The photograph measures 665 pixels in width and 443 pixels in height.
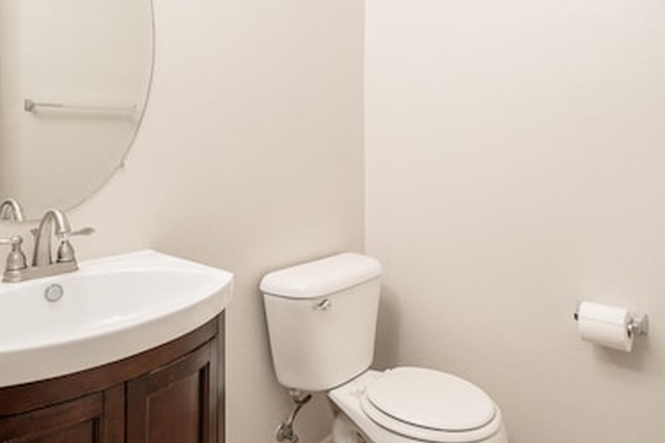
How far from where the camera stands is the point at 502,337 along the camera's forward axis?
69.2 inches

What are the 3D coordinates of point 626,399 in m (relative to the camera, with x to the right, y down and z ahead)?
(0.84, 0.50, 1.55)

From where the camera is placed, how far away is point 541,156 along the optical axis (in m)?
1.60

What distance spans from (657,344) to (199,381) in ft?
4.10

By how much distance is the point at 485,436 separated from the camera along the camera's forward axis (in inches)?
52.5

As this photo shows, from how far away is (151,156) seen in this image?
1295mm

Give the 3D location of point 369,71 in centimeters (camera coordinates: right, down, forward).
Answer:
(15, -61, 196)

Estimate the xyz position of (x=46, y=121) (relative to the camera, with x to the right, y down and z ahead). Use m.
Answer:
(-0.67, -0.24, 1.12)

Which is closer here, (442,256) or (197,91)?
(197,91)

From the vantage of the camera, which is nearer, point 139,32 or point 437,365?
point 139,32

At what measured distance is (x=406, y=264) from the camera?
77.1 inches

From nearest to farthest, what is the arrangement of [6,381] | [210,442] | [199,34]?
[6,381] < [210,442] < [199,34]

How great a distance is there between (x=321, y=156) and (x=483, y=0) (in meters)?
0.77

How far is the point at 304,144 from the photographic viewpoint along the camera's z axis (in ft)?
5.70

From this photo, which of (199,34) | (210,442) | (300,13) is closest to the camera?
(210,442)

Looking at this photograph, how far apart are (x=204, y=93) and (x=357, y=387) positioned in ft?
3.38

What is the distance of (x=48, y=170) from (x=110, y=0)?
1.49 ft

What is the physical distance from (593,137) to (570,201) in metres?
0.20

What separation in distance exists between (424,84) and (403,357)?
41.3 inches

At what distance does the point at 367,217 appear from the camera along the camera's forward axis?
2050 millimetres

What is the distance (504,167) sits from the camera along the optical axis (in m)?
1.68

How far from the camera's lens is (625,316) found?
1450 mm

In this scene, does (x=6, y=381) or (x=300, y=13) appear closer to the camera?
(x=6, y=381)
